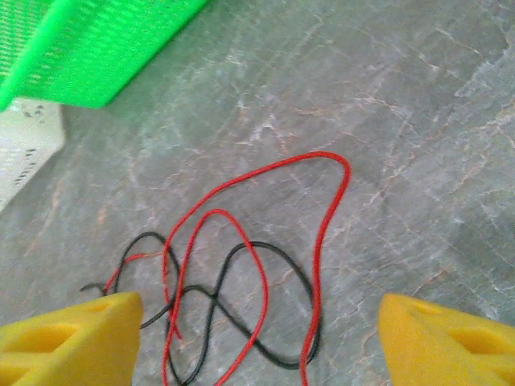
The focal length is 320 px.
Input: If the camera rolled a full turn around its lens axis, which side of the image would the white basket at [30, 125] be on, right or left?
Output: left
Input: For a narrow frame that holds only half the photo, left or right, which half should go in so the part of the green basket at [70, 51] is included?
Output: left
